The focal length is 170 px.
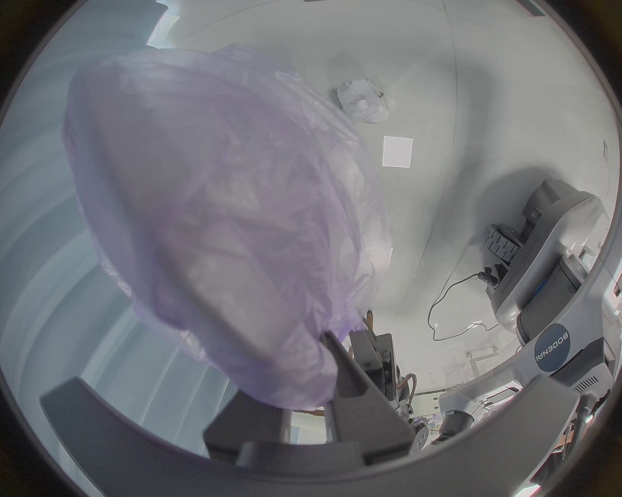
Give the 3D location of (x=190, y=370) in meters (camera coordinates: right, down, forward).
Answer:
(-0.425, 0.437, 0.432)

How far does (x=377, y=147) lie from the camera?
32.7cm

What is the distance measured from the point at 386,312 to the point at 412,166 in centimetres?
55.9

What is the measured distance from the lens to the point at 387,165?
34.6 cm

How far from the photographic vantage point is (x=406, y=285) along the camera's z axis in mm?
543

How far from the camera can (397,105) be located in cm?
26.5

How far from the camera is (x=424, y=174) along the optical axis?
1.101 feet

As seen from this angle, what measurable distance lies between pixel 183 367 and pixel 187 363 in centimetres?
2.2

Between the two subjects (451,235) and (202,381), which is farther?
(202,381)

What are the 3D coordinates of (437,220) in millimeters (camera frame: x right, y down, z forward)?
(351, -76, 392)

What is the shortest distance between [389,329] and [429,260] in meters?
0.434

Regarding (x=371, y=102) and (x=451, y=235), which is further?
(x=451, y=235)

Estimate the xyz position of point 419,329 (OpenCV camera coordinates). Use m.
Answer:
(0.536, 0.400, 0.687)

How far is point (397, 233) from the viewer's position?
43.7 centimetres

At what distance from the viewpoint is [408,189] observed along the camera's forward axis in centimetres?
36.6

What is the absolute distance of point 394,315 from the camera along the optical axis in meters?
0.650

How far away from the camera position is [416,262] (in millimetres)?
479

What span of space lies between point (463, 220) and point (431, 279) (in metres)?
0.231

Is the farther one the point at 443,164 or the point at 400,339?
the point at 400,339

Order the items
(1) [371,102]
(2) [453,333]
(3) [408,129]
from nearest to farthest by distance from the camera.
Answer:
(1) [371,102] < (3) [408,129] < (2) [453,333]

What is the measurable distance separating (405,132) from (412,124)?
26mm

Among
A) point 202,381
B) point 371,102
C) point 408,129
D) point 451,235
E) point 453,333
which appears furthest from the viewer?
point 453,333

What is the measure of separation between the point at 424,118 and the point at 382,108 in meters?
0.119
